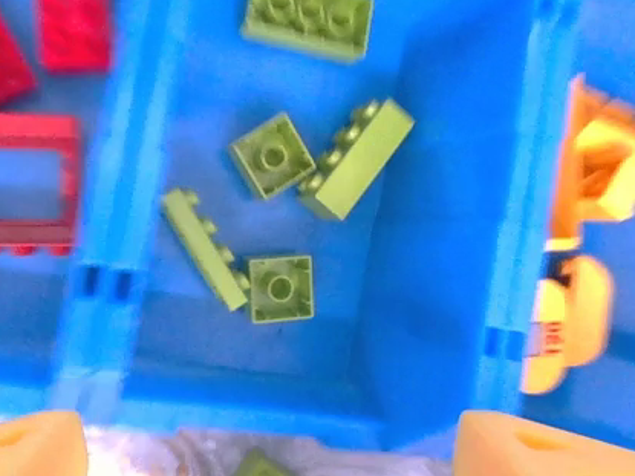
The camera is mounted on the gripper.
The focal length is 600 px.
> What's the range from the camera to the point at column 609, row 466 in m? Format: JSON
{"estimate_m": 0.075}
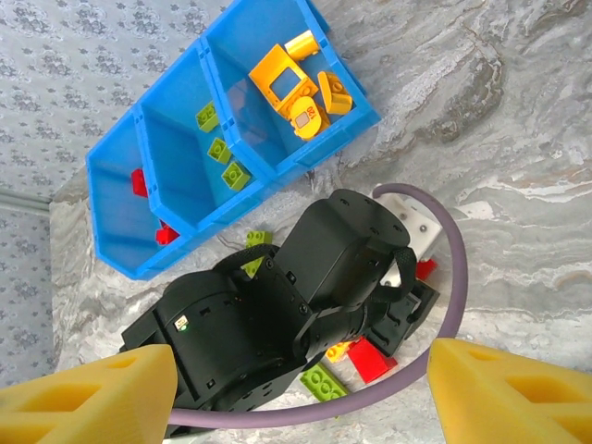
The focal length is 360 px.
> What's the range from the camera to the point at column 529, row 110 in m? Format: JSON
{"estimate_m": 0.366}
